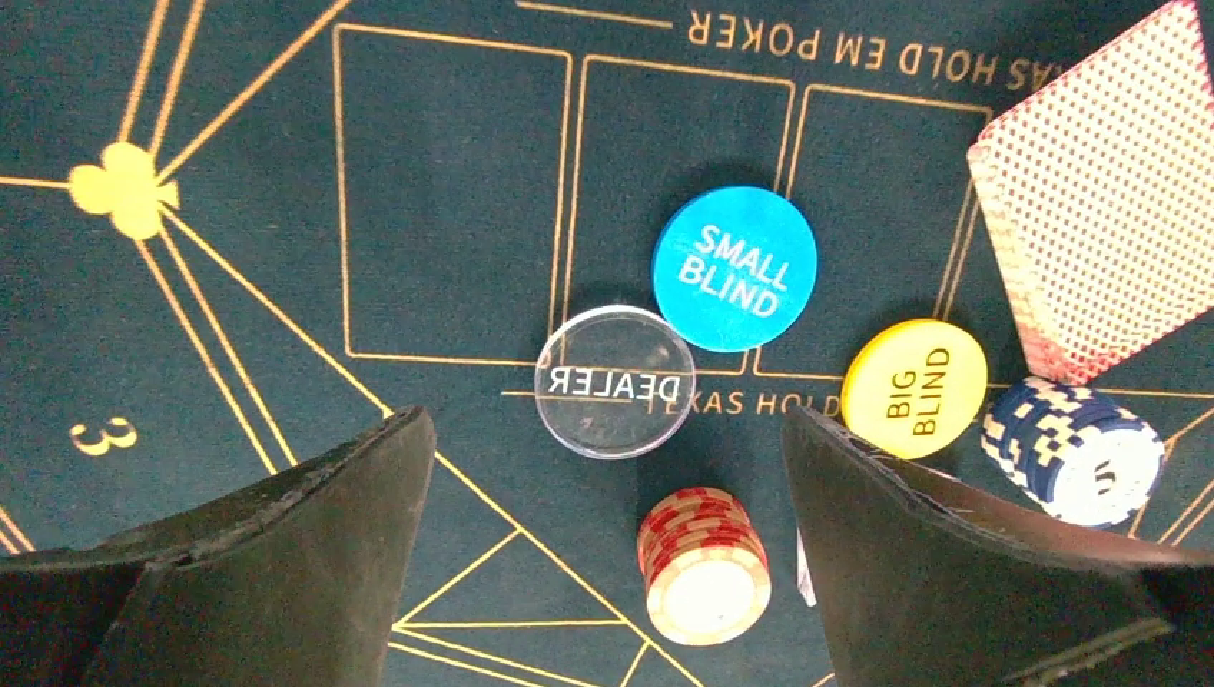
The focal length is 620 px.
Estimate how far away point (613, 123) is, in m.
0.170
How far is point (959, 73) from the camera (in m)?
0.177
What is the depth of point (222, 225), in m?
0.165
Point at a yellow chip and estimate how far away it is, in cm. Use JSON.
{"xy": [912, 394], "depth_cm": 20.6}
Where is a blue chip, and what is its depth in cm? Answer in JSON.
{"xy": [735, 256], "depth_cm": 18.1}
